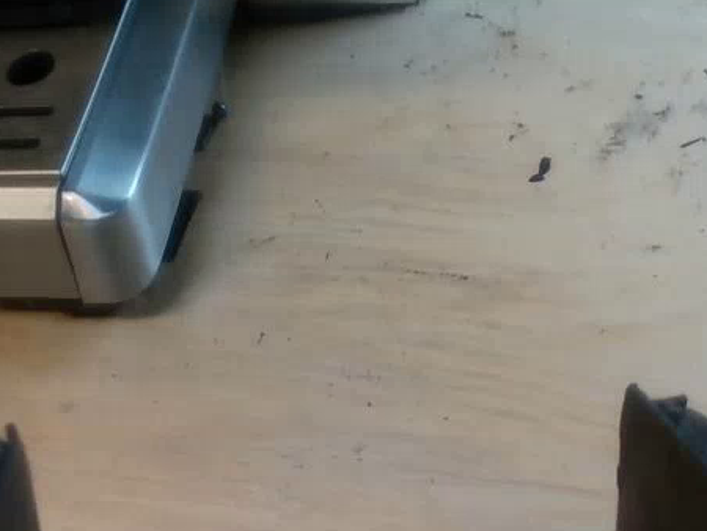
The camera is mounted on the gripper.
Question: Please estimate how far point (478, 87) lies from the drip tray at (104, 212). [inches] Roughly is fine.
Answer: The estimated distance from the drip tray at (104, 212) to point (478, 87) is 7 inches.

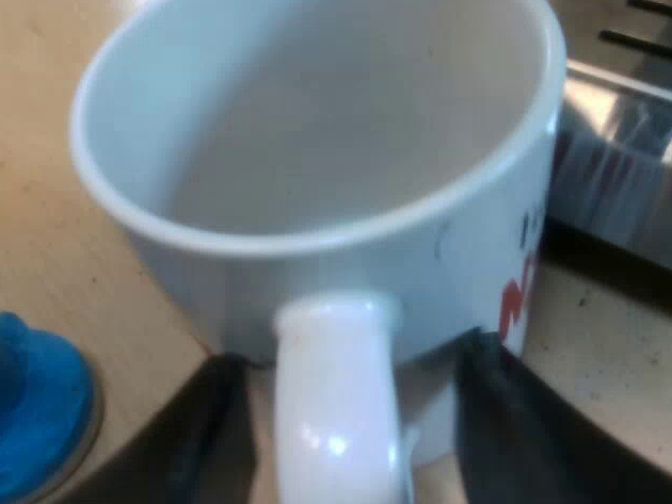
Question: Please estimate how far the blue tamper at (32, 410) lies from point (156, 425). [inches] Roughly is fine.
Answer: The estimated distance from point (156, 425) to the blue tamper at (32, 410) is 3 inches.

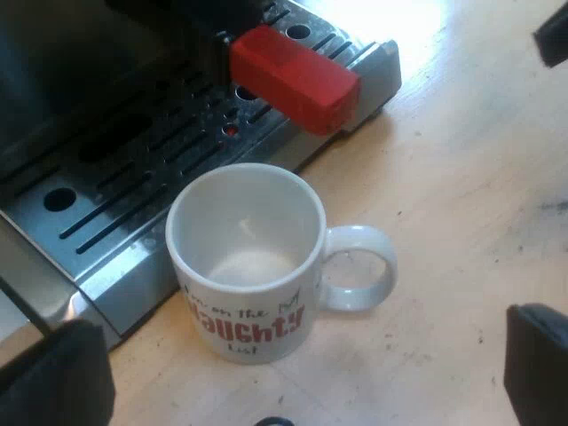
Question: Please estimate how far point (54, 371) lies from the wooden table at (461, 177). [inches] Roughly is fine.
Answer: The estimated distance from the wooden table at (461, 177) to point (54, 371) is 14 inches.

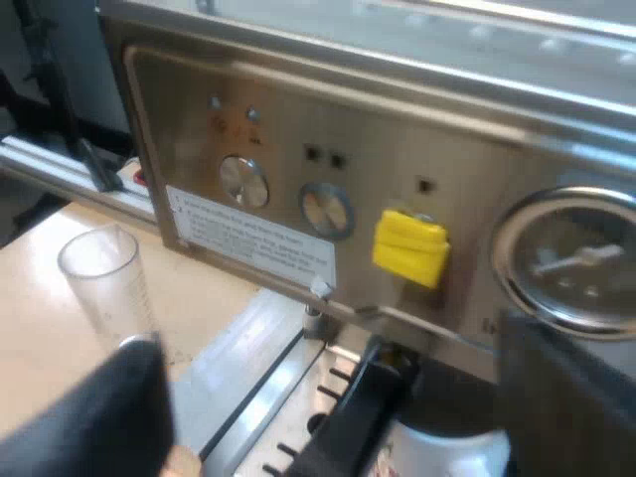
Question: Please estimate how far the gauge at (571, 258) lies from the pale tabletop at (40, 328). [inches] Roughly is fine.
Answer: The estimated distance from the pale tabletop at (40, 328) to the gauge at (571, 258) is 19 inches.

